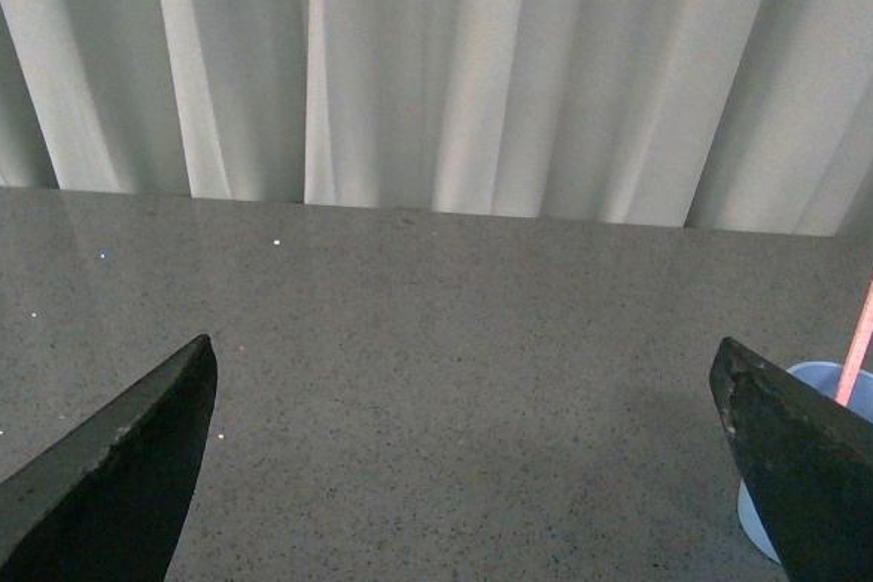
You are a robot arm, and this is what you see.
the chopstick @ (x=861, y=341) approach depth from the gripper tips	15.3 cm.
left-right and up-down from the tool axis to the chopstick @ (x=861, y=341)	Right 22.3 cm, then down 12.7 cm.
